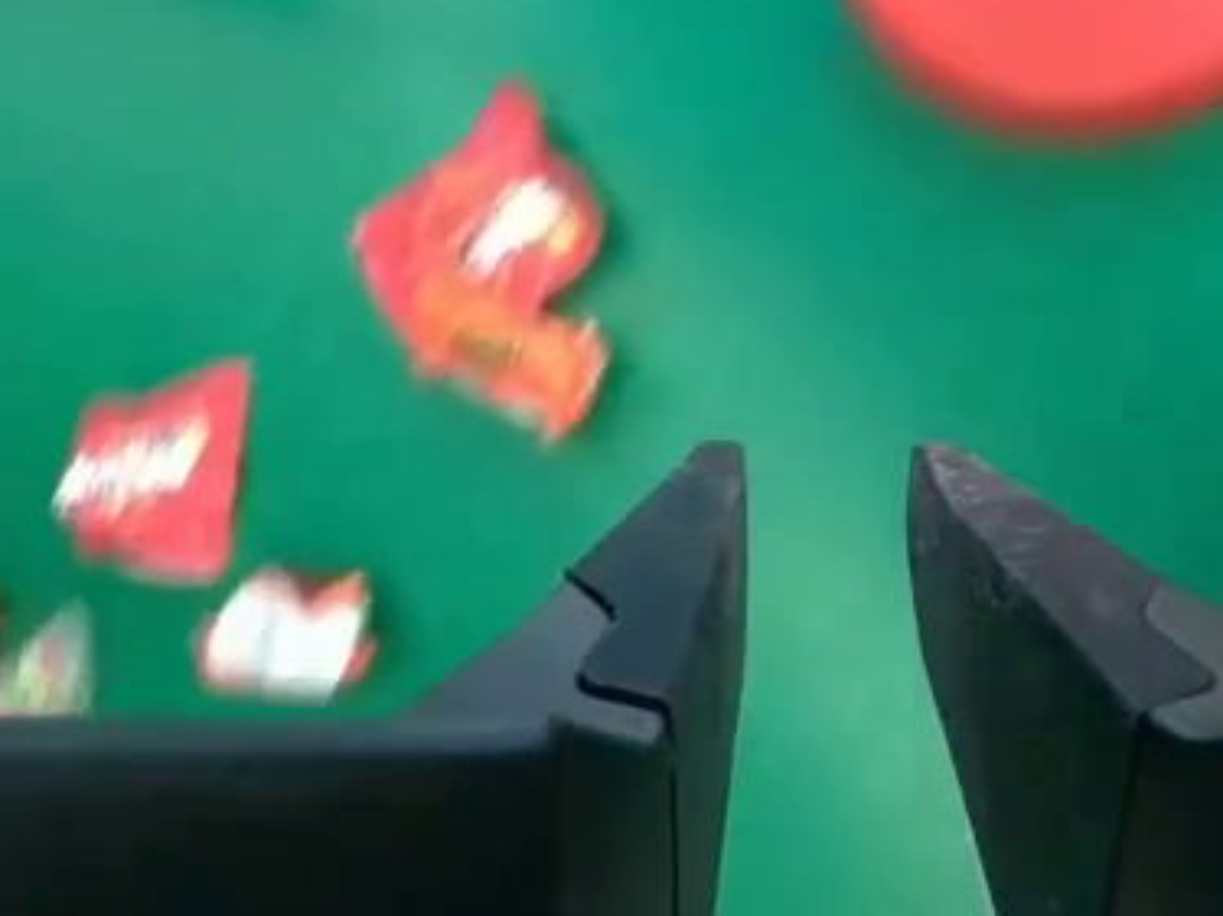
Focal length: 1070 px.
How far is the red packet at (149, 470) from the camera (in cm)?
38.7
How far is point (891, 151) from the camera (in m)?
0.32
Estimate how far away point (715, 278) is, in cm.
32.6
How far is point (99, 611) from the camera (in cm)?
38.2
